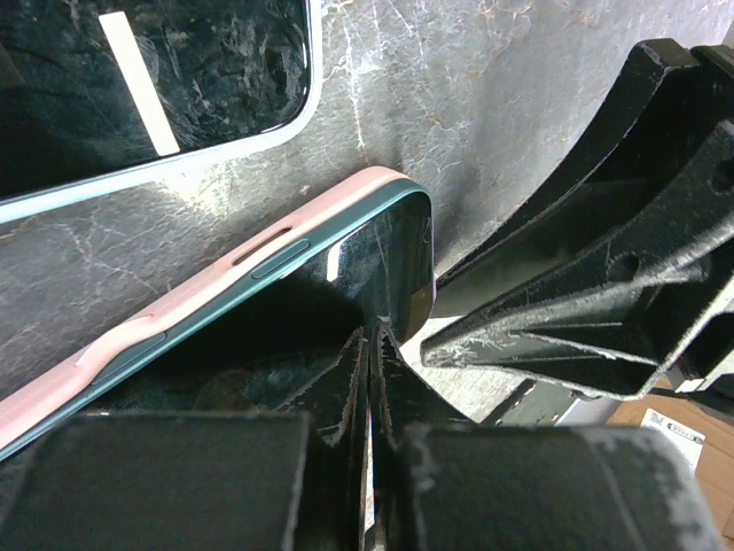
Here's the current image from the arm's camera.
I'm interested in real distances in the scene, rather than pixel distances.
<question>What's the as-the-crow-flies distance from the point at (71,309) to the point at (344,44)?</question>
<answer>9.2 cm.</answer>
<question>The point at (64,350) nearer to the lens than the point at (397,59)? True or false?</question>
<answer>True.</answer>
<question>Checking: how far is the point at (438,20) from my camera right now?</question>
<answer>13.4 cm.</answer>
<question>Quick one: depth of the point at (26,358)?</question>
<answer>9.6 cm.</answer>
